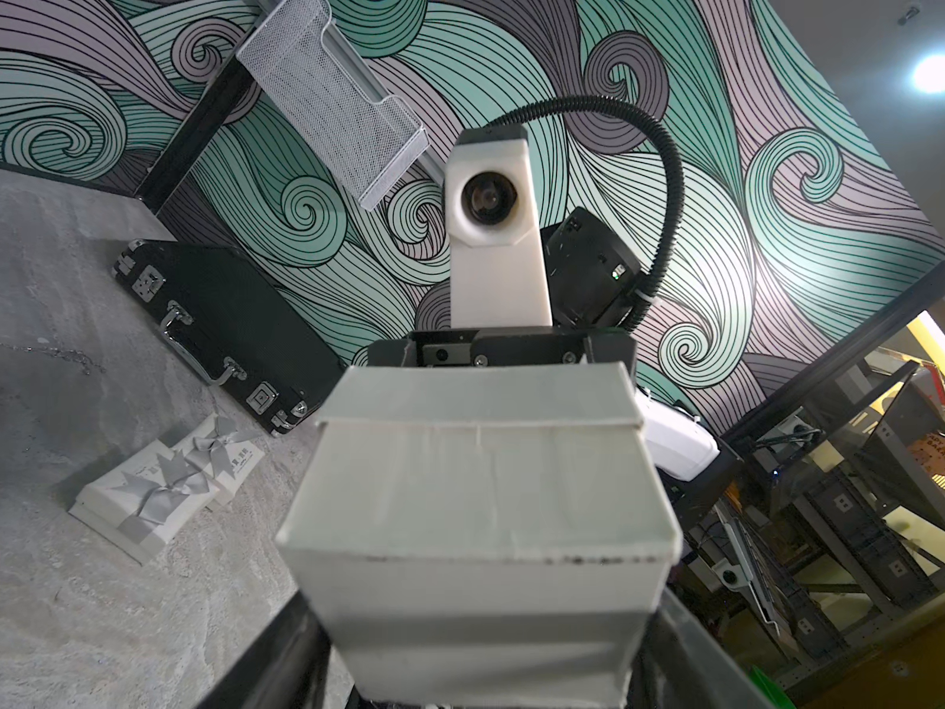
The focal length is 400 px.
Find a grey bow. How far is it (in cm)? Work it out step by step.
Pixel: (208, 451)
Edge pixels: (210, 464), (232, 421)
Apparent span = √((232 - 210)² + (464 - 421)²) = 48 px
True span ≈ 5.1 cm
Distance from the camera = focal length · true span / apparent span = 400 · 5.1 / 48 = 42.5 cm
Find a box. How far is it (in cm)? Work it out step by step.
Pixel: (110, 506)
Edge pixels: (112, 469), (176, 533)
Apparent span = √((176 - 112)² + (533 - 469)²) = 91 px
True span ≈ 7.1 cm
Distance from the camera = focal length · true span / apparent span = 400 · 7.1 / 91 = 31.2 cm
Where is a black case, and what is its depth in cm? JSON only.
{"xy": [228, 321], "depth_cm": 52.9}
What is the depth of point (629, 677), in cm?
8.4
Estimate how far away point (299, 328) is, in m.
0.665
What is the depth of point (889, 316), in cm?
63.8
